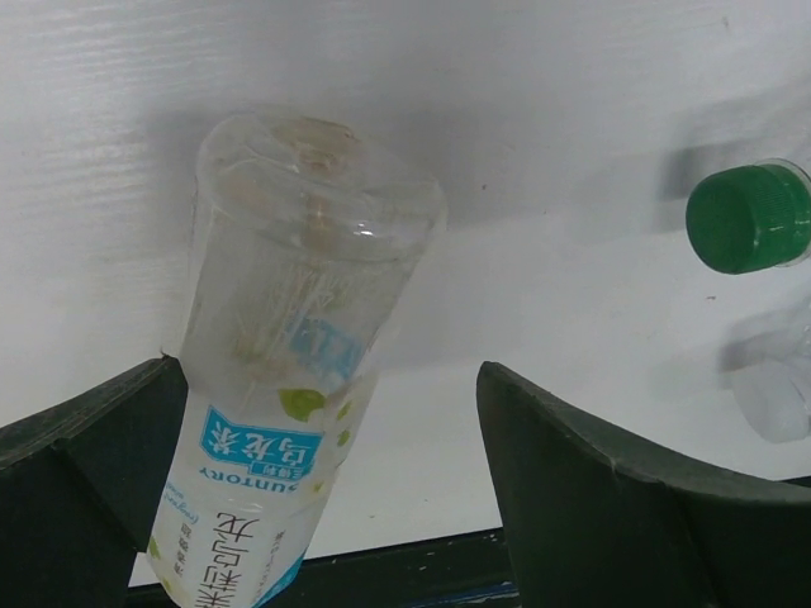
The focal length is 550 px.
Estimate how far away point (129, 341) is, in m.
0.20
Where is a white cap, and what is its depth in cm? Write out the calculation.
Location: (776, 398)
Edge pixels: (764, 361), (791, 440)
Apparent size = √((791 - 764)² + (440 - 361)²) = 83 px
True size ≈ 3.3 cm
Distance from the camera = focal length · true size / apparent size = 550 · 3.3 / 83 = 21.9 cm
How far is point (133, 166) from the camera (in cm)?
16.4
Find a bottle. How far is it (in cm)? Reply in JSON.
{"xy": [321, 215], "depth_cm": 12.6}
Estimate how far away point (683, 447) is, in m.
0.28
